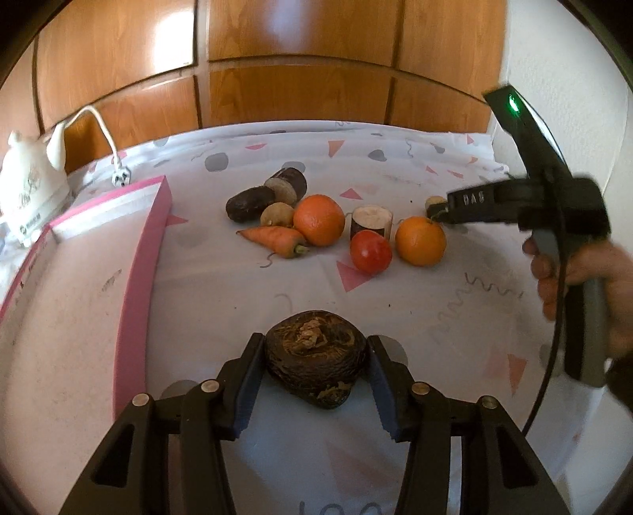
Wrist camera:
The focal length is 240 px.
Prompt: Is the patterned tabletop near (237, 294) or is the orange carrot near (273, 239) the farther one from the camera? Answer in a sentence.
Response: In this photo, of the patterned tabletop near (237, 294) and the orange carrot near (273, 239), the more distant one is the orange carrot.

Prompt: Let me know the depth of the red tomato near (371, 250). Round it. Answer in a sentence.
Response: The red tomato near (371, 250) is at a depth of 15 cm.

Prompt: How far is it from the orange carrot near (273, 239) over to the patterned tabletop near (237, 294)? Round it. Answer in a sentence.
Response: Going straight from the orange carrot near (273, 239) to the patterned tabletop near (237, 294) covers 5 cm.

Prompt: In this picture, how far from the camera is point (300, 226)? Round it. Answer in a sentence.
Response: The depth of point (300, 226) is 17 cm.

